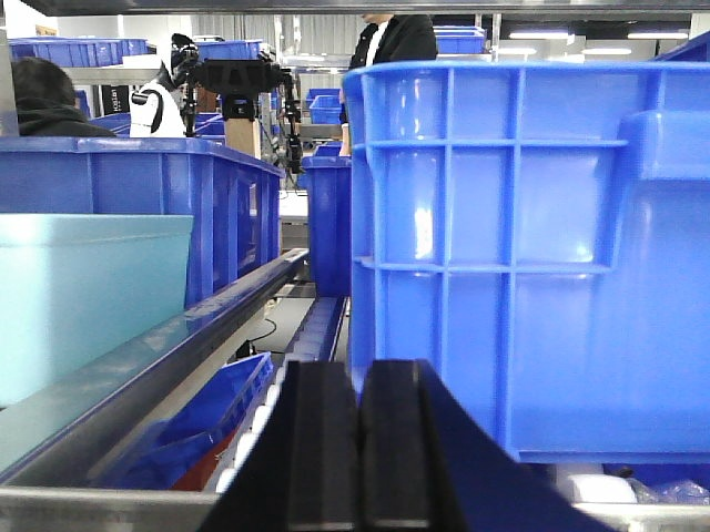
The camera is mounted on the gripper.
Operator: Estimate the camera's range to the spot at (640, 304). Round it.
Robot: about 23 cm
Operator: Let me know whether the spot at (565, 89) is farther from the camera than 30 cm.
Robot: no
Operator: Distance of the spot at (678, 142) from camera < 10 cm?
Robot: no
Operator: Please verify whether the lens is less than 100 cm from the spot at (216, 166).
Robot: yes
Operator: How far does the spot at (150, 287) lie from the point of view of this shot? Round it.
Robot: about 43 cm
Operator: How much farther off is the spot at (604, 463) than the spot at (571, 146)? Round it.
Robot: about 5 cm
Operator: Estimate, in the real 3D scene, the distance from the spot at (678, 142) to the spot at (571, 146). Round it.
Robot: about 4 cm
